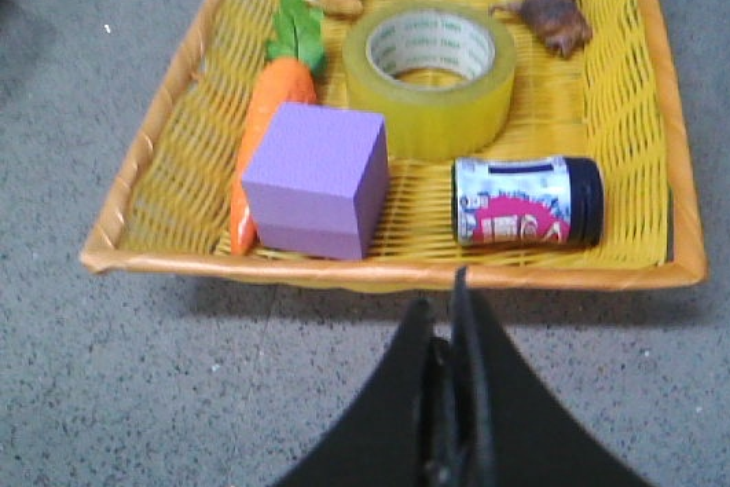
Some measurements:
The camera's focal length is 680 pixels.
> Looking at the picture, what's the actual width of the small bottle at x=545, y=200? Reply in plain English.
Close to 0.043 metres.
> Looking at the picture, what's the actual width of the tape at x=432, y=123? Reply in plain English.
Close to 0.100 metres.
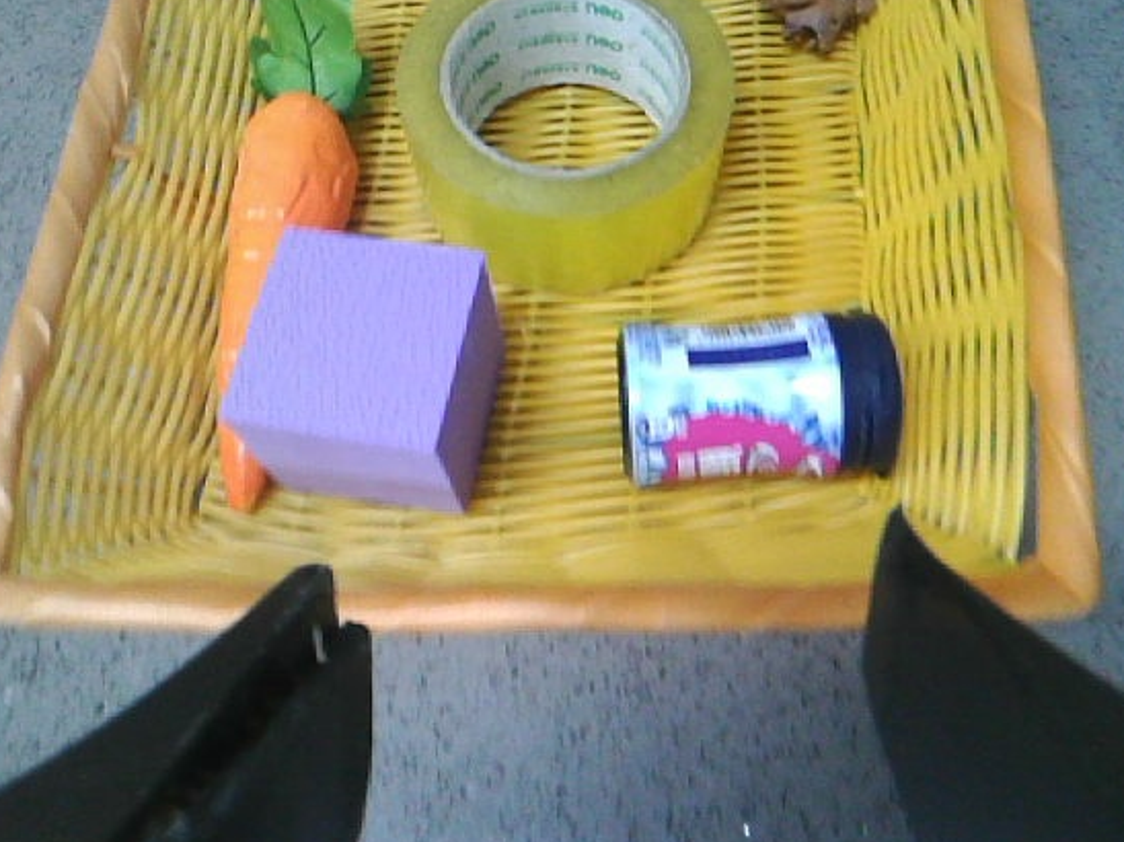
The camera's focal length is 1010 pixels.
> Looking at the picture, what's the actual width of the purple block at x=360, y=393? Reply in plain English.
Close to 0.075 metres.
